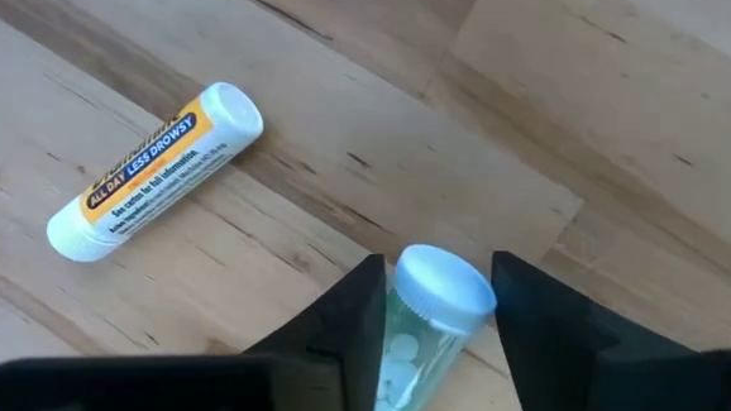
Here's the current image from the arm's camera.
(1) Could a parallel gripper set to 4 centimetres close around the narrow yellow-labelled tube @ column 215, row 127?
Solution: yes
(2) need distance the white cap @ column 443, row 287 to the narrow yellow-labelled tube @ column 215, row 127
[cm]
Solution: 7.0 centimetres
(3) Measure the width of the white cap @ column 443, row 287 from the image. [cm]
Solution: 1.8 centimetres
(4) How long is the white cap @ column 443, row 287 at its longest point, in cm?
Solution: 2.5 centimetres
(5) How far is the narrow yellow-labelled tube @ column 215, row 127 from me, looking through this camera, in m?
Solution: 0.104 metres
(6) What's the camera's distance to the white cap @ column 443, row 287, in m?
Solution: 0.097 metres
